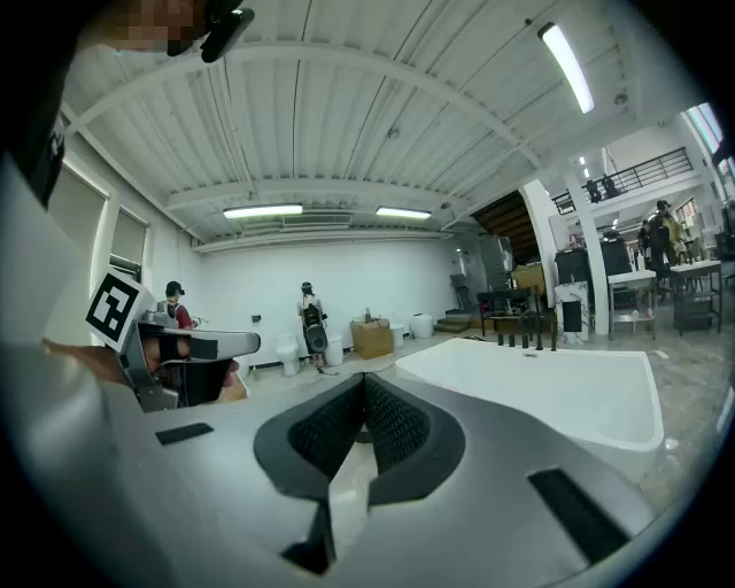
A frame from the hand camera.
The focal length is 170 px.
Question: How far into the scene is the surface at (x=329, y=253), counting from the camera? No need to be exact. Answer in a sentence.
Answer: In camera coordinates, the surface at (x=329, y=253) has a depth of 3.9 m.

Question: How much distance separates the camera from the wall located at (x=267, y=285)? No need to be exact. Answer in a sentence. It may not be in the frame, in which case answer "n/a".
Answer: In this image, the depth of the wall located at (x=267, y=285) is roughly 3.3 m.

